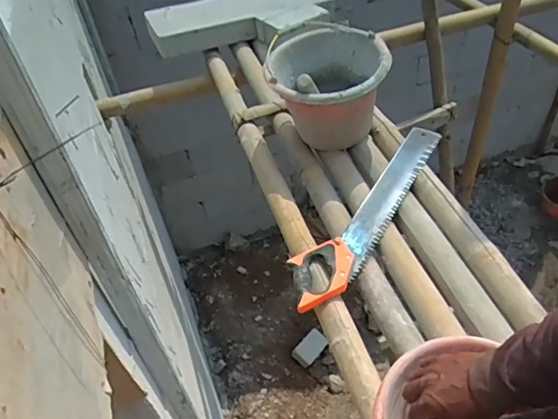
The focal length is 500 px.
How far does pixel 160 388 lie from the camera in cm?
90.9

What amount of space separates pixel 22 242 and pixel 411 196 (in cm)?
82.7

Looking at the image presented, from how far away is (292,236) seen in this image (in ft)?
3.481

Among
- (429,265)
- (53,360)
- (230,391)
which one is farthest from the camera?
(230,391)

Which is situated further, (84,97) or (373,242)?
(84,97)

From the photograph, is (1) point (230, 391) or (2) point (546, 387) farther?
(1) point (230, 391)

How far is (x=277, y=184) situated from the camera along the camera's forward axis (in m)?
1.165

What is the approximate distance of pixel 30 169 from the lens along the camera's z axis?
1.863 feet

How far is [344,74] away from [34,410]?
1.116m

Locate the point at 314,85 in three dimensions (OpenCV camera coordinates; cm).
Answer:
(7.9, -26.8, 108.4)

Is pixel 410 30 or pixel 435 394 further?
pixel 410 30

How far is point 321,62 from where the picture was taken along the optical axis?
128.6 centimetres

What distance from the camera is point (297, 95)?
3.537ft

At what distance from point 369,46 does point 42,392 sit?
1018mm

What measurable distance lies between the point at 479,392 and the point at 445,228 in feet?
1.735

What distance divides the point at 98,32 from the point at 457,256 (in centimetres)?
203.6

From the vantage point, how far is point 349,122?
114.8cm

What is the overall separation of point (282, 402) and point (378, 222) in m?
2.075

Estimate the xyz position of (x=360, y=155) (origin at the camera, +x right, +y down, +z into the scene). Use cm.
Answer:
(20.5, -13.4, 123.3)

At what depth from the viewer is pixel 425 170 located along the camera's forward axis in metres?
1.086

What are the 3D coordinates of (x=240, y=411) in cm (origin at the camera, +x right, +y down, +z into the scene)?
(-21.5, 112.4, 273.1)

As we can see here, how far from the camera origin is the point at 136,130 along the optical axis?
2708 millimetres

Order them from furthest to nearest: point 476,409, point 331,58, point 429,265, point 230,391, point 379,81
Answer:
point 230,391, point 331,58, point 379,81, point 429,265, point 476,409
